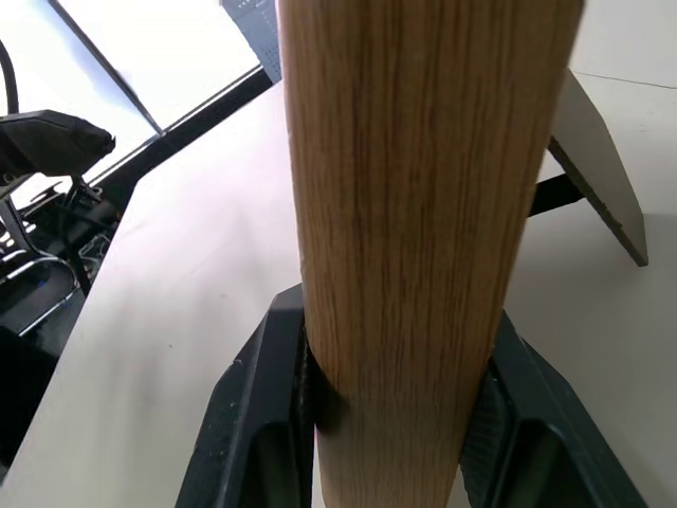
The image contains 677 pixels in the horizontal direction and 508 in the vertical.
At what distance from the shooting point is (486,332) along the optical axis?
2.36 inches

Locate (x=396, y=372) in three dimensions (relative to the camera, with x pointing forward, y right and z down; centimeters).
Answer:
(6.2, 0.9, 1.8)

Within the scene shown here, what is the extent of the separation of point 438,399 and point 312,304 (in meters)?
0.025

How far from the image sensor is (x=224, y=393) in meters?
0.060

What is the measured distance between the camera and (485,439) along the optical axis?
0.063m

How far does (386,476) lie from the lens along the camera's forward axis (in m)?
0.076

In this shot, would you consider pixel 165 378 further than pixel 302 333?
Yes

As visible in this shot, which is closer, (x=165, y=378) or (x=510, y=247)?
(x=510, y=247)

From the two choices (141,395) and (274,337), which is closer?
(274,337)

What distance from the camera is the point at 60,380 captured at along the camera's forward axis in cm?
29.6

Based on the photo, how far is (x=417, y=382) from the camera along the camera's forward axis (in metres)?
0.063

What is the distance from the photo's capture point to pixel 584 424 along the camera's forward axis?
0.186 ft

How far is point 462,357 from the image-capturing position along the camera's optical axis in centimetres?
6.1

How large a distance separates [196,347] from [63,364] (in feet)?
0.502

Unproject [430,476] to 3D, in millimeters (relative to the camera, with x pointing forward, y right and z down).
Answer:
(77, 18, 41)

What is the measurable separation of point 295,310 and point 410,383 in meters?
0.023

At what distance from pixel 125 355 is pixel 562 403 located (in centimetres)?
27.6

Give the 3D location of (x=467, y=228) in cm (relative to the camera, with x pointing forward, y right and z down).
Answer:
(5.3, 1.7, -0.3)

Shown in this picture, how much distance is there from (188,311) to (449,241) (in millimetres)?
241

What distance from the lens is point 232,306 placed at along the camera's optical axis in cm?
24.3

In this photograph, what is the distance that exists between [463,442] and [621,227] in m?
0.080
